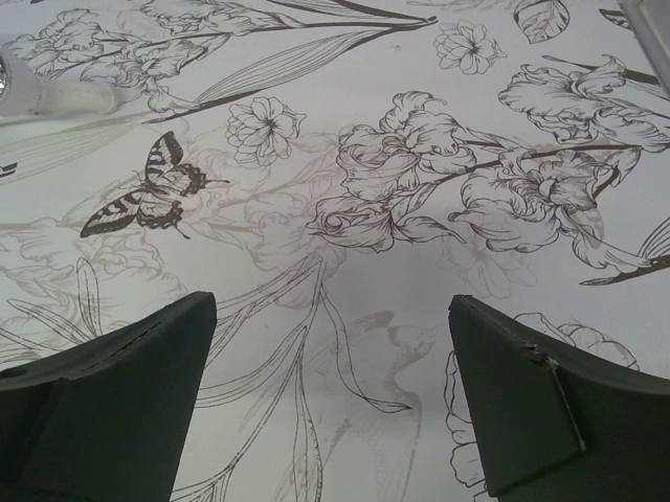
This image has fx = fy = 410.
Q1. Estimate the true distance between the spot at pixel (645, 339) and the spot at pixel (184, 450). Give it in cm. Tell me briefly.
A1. Estimated: 24.0 cm.

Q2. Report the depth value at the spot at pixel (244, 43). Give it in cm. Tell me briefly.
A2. About 32.8 cm from the camera.

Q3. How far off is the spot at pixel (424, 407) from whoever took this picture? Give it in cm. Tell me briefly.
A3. Somewhere near 19.9 cm.

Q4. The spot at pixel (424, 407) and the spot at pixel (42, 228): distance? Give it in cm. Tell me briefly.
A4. That's roughly 24.4 cm.

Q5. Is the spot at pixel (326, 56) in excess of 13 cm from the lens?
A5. Yes

